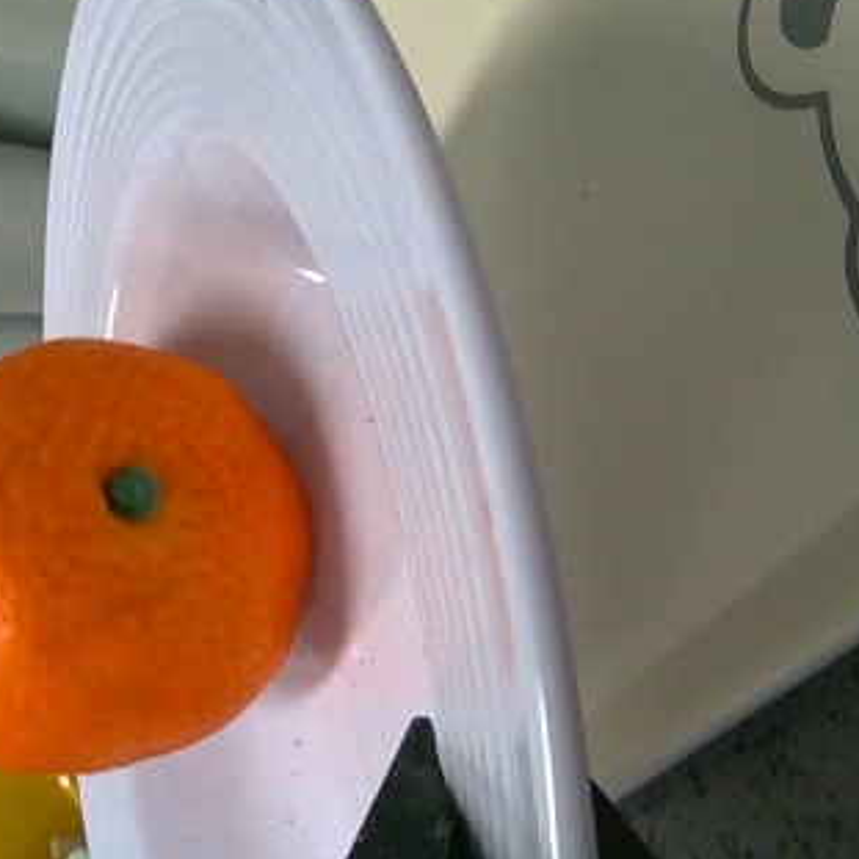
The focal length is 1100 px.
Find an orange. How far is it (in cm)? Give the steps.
Pixel: (95, 551)
Edges: (93, 341), (93, 769)
Apparent span = 769 - 341 = 428 px
Real span ≈ 6.0 cm
Depth = focal length · real span / apparent span = 1100 · 6.0 / 428 = 15.4 cm
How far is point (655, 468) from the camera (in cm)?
19.3
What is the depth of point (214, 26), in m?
0.128
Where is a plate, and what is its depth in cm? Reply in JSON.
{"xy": [255, 214], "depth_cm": 15.5}
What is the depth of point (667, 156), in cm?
19.3
